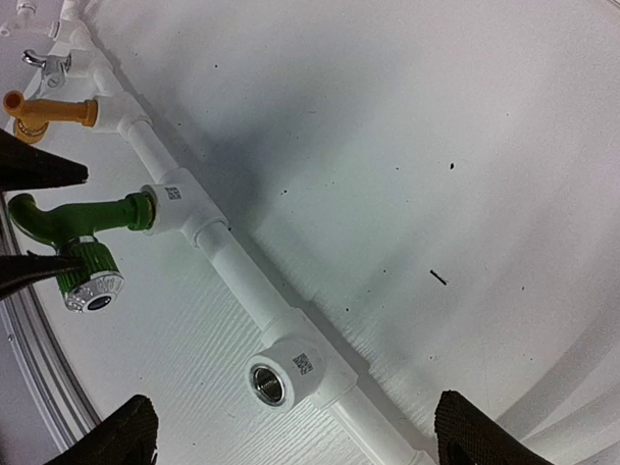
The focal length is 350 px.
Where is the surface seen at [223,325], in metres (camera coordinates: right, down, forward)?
(-0.067, 0.073, 0.262)

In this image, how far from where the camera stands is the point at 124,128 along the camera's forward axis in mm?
303

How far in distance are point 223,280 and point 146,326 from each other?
111mm

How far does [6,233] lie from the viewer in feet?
1.37

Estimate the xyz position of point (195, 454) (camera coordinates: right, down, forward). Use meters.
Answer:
(-0.097, 0.191, 0.250)

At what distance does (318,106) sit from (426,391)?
224mm

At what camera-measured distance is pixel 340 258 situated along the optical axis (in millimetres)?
242

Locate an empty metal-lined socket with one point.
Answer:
(269,382)

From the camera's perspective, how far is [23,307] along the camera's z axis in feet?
1.19

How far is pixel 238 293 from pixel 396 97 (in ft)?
0.61

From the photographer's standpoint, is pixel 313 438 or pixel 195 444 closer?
pixel 313 438

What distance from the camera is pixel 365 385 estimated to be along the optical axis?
21.9 cm

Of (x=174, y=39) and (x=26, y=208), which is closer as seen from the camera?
(x=26, y=208)

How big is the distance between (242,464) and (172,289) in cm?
15.9

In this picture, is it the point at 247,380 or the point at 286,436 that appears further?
the point at 286,436

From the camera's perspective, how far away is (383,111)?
0.821 ft

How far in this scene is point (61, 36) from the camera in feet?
1.34

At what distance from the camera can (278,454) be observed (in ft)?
0.75

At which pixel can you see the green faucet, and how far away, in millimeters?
(79, 222), 189 millimeters
